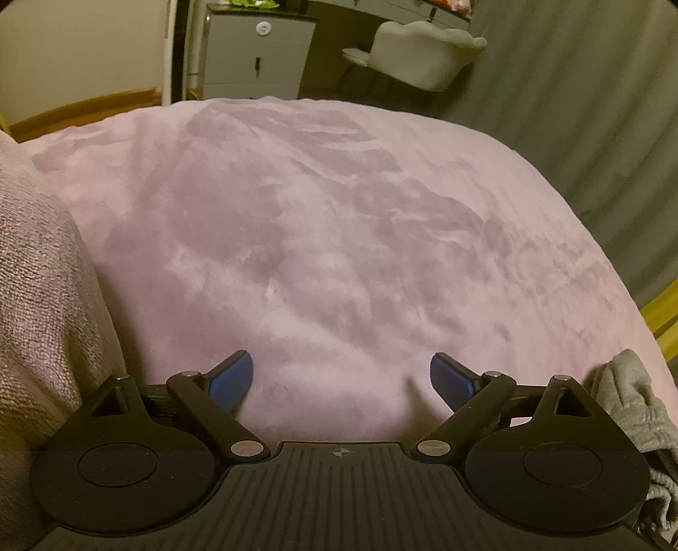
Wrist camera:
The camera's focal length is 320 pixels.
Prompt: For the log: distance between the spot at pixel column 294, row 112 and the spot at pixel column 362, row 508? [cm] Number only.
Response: 38.3

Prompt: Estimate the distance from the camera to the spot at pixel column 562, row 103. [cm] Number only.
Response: 83.9

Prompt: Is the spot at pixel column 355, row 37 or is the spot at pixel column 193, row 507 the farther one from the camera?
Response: spot at pixel column 355, row 37

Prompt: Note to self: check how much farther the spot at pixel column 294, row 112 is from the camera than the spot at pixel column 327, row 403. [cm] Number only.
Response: 17.6

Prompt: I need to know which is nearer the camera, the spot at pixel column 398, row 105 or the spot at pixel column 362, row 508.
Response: spot at pixel column 362, row 508

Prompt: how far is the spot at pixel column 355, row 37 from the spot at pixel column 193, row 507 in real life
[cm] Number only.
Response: 151.1

